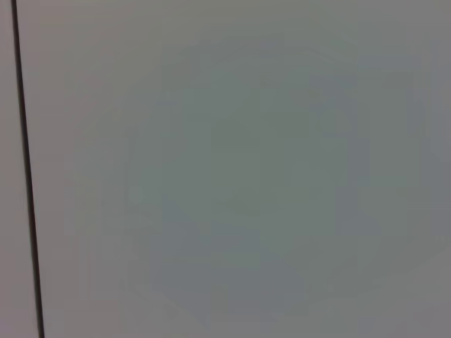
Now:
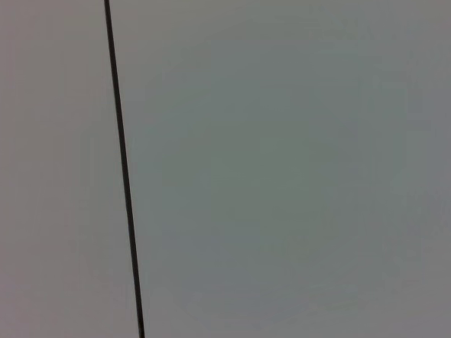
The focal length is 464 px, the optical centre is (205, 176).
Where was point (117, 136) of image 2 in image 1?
[23, 178]
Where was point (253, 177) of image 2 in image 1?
[166, 222]
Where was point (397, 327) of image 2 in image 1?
out of view
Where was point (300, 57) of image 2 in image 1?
[214, 102]
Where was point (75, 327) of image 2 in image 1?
out of view
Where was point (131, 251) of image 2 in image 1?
[36, 301]
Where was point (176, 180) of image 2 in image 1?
[85, 225]
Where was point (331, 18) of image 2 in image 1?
[244, 65]
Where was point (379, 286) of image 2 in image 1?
[293, 333]
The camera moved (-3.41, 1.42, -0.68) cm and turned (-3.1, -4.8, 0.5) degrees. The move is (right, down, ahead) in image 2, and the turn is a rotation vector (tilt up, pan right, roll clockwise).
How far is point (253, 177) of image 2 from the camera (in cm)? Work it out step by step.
Same point in image 1: (166, 222)
Lens distortion: small
Without the rotation = (166, 222) rotated by (3.1, 4.8, -0.5) degrees = (205, 197)
Parallax in x = 205 - 253 = -48 px
Pixels from centre = 205 - 205 = 0 px
Depth = (focal length * move right - pixels from centre * move ahead) / parallax = (464 * (-3.41) - 0 * (-0.68)) / (-48) = (-1582.24 - 0) / (-48) = -1582.24 / (-48) = 33.0 cm
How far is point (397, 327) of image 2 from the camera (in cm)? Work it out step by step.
Same point in image 1: out of view, so can't triangulate
Depth by eye ≈ 34.3 cm
